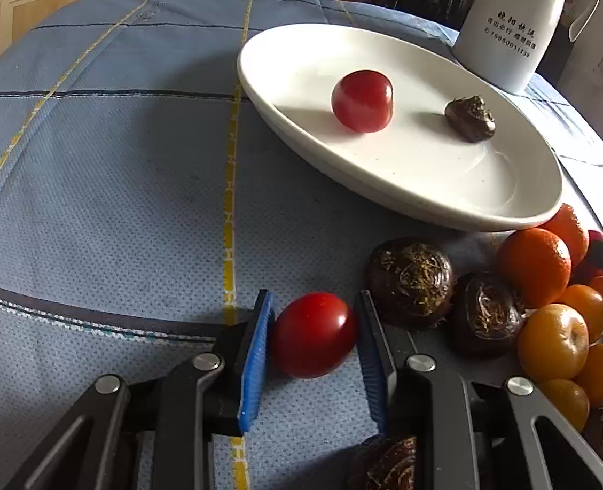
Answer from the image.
> Figure out the depth difference between the white oval plate near <494, 201> and the closer table near <78, 190>
(in cm)
4.6 cm
> distance camera the white jug near <518, 24>
(in cm)
30.6 cm
> How far from the white jug near <518, 24> is the white oval plate near <494, 201> (cm)?
34.9 cm
